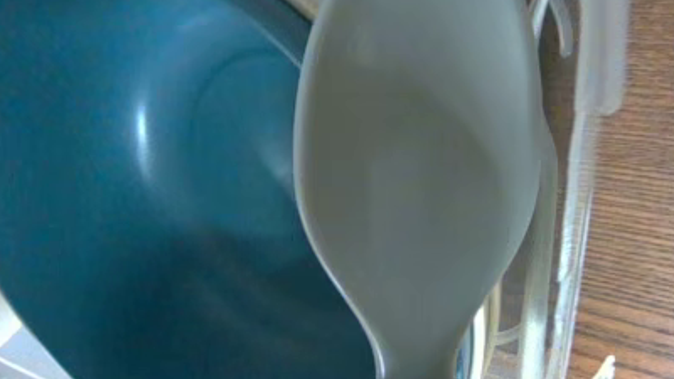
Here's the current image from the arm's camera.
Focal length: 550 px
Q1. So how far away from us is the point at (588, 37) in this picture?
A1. ~5.9 inches

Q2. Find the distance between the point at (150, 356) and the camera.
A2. ~8.1 inches

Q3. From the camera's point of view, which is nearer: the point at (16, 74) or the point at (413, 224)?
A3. The point at (413, 224)

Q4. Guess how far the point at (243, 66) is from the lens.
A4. ~7.2 inches

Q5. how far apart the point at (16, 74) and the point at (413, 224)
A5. ~5.3 inches

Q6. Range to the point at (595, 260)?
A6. ~7.0 inches

